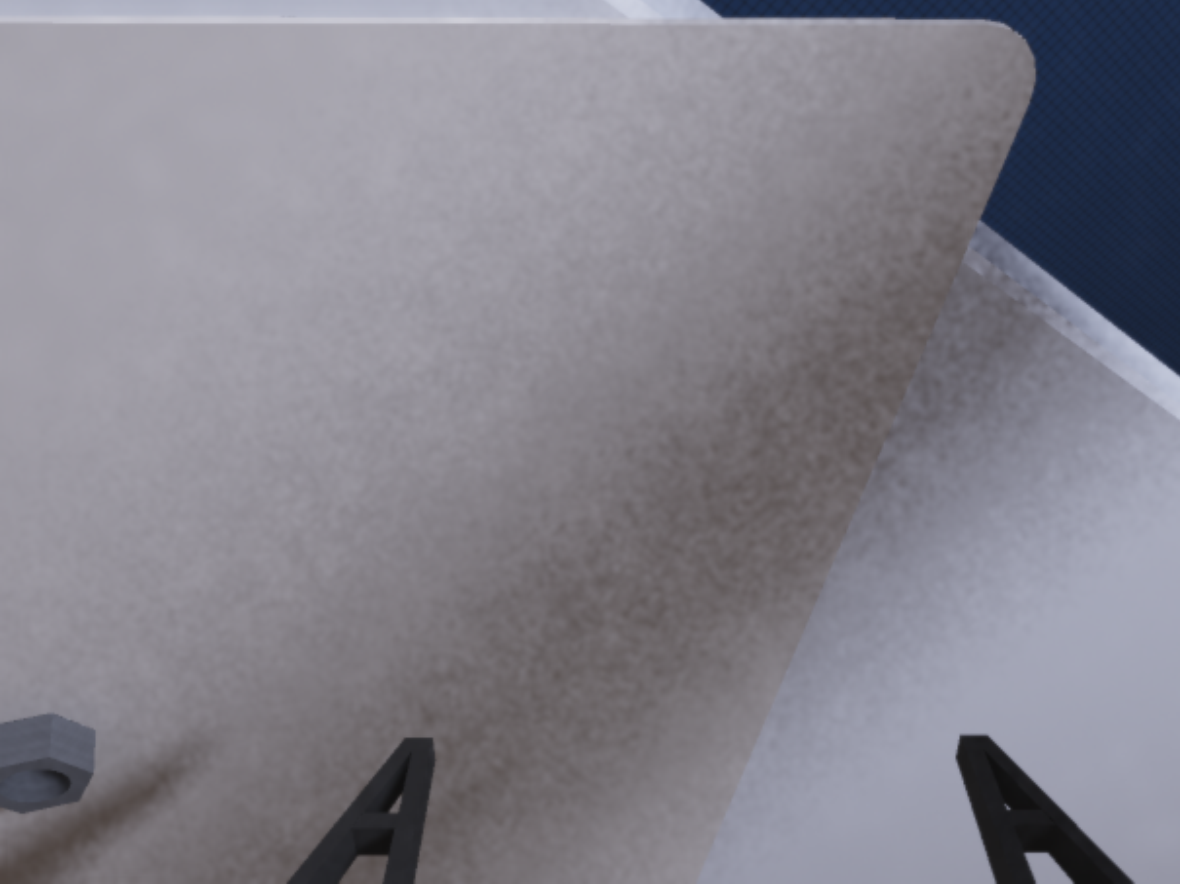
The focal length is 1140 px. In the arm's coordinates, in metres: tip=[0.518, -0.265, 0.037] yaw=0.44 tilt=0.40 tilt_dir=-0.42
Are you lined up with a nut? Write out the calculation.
Nut: pixel (43, 750)
Going straight down, the gripper lands at: (603, 478)
Gap right in the image ≈ -0.097 m
Gap up in the image ≈ -0.030 m
Image right, in the arm's axes = (cos(yaw), sin(yaw)) = (cos(0.44), sin(0.44)) = (0.905, 0.426)
Image up, in the arm's axes = (-sin(yaw), cos(yaw)) = (-0.426, 0.905)
Move = gap right × image right + gap up × image up = -0.097 × (0.905, 0.426) + (-0.030) × (-0.426, 0.905) = (-0.075, -0.068) m
Goal = tip + move = (0.518, -0.265) + (-0.075, -0.068) = (0.443, -0.333) m
Distance to move = √((-0.075)² + (-0.068)²) = 0.101 m
Lined up (within 0.02 m)? 0.101 ≥ 0.02, so no
